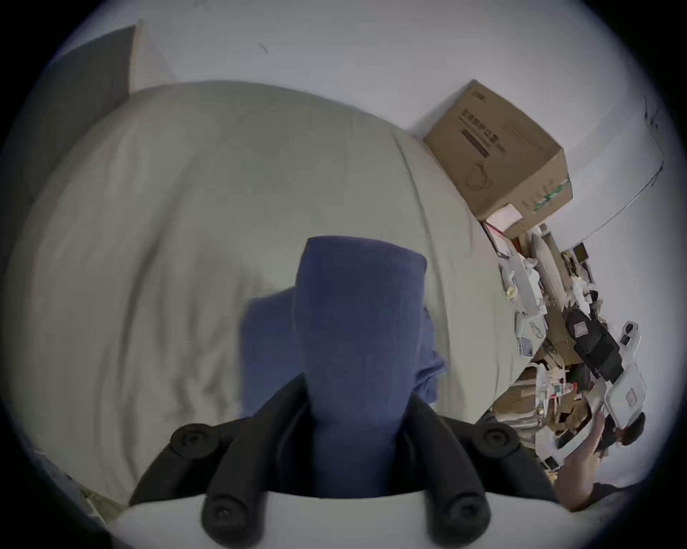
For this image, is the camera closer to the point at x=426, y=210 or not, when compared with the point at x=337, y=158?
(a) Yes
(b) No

b

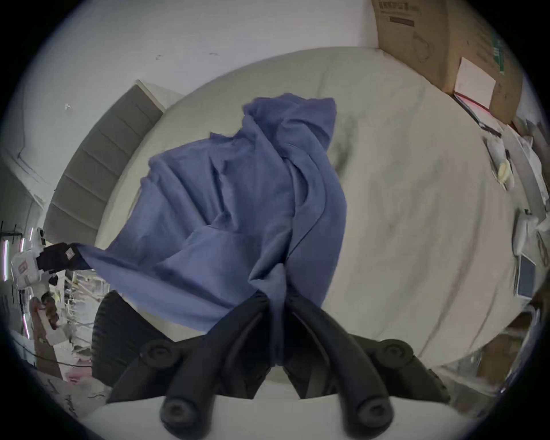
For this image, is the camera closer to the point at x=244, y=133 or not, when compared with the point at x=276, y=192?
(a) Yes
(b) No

b

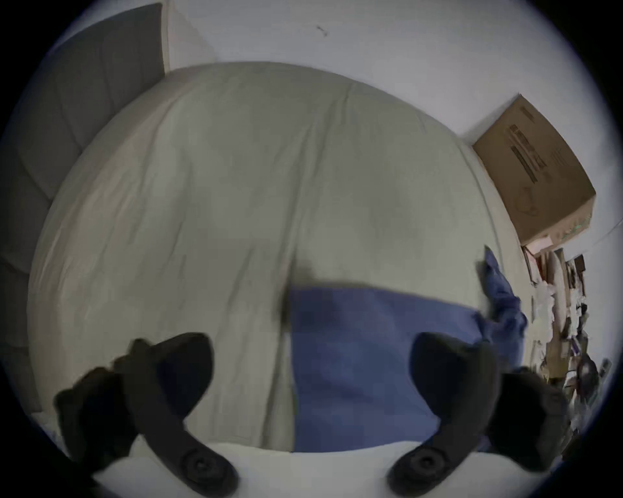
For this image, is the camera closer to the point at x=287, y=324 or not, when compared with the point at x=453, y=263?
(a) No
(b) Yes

b

